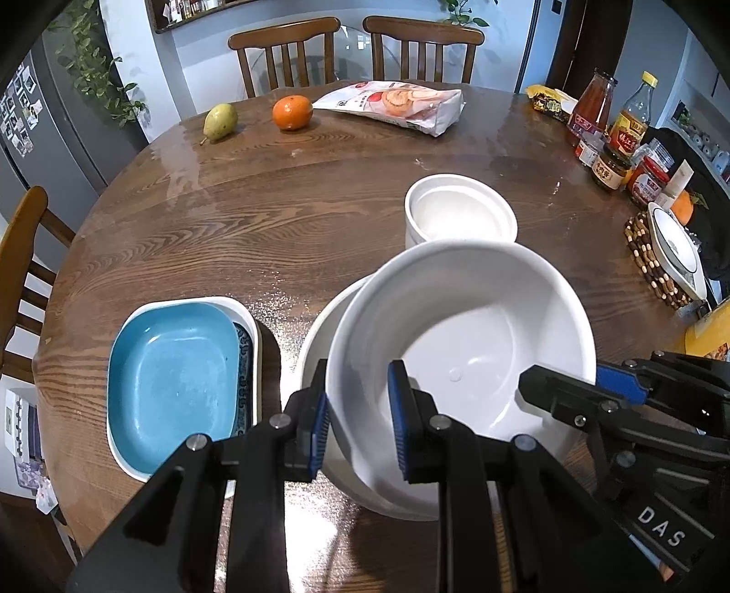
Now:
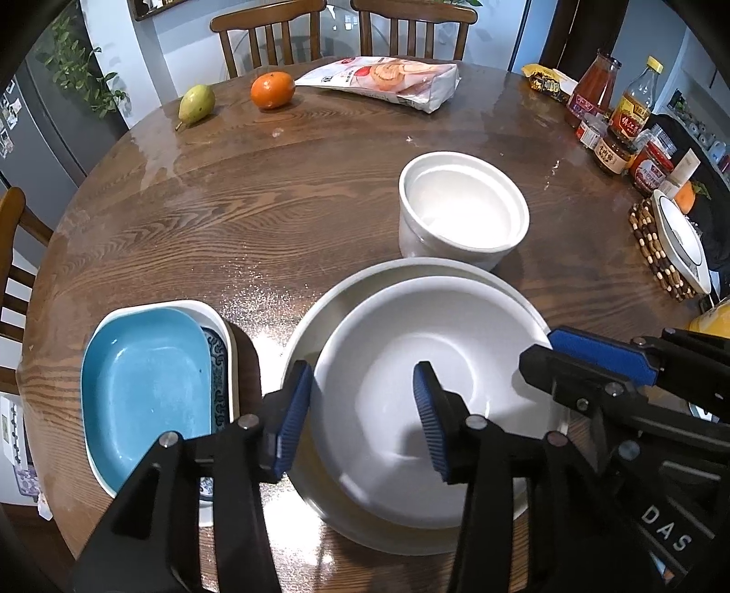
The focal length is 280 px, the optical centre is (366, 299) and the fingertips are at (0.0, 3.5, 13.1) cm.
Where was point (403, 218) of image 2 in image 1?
[408, 233]
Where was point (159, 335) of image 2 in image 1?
[188, 327]
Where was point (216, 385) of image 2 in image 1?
[240, 372]
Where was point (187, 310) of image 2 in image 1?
[218, 305]
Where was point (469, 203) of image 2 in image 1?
[467, 219]
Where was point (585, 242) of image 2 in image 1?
[578, 255]
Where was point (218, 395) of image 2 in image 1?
[242, 380]
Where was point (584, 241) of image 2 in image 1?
[576, 253]
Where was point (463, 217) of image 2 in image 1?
[462, 232]
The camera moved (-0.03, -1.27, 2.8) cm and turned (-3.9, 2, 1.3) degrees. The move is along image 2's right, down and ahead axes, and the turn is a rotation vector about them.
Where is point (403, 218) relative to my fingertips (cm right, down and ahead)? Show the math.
In image 1: (408, 233)
Lens distortion: small
With the camera's turn undone = (408, 233) rotated by (3.9, -2, -1.3) degrees = (397, 212)
Shift in x = 397 - 403 = -6 px, too small to triangulate
Depth ≈ 16.3 cm
Right of the camera = (x - centre x) × depth / focal length = (403 - 366) × 16.3 / 280 = 2.2 cm
Down from the camera = (y - centre y) × depth / focal length = (218 - 299) × 16.3 / 280 = -4.7 cm
Offset = (right, down, depth) - fingertips = (2.2, -4.7, 16.3) - (0.0, 3.5, 13.1) = (2.2, -8.2, 3.2) cm
Is that point where the fingertips would close? no
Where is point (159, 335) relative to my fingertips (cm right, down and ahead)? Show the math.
In image 1: (188, 327)
Lens distortion: too large to triangulate
Depth ≈ 15.5 cm
Right of the camera ≈ -14.5 cm
Down from the camera ≈ 2.5 cm
Offset = (right, down, depth) - fingertips = (-14.5, 2.5, 15.5) - (0.0, 3.5, 13.1) = (-14.5, -1.0, 2.4) cm
Is that point where the fingertips would close? no
